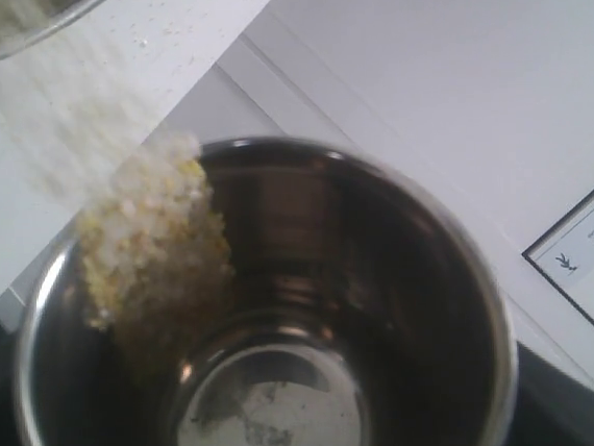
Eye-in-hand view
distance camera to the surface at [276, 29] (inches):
39
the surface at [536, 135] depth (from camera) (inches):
33
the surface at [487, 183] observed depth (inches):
34
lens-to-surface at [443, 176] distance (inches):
35
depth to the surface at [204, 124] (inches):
40
